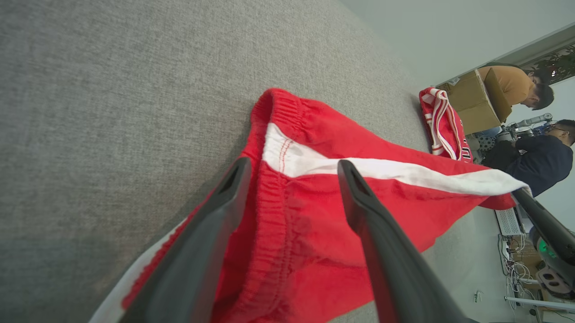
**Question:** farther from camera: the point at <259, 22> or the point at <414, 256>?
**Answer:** point at <259, 22>

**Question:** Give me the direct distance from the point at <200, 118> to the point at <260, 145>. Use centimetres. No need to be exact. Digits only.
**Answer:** 4

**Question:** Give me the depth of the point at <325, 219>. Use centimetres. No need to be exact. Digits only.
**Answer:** 15

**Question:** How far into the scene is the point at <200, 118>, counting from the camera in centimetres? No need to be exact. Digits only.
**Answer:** 12

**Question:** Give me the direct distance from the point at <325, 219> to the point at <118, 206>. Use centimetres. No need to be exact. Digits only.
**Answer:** 12

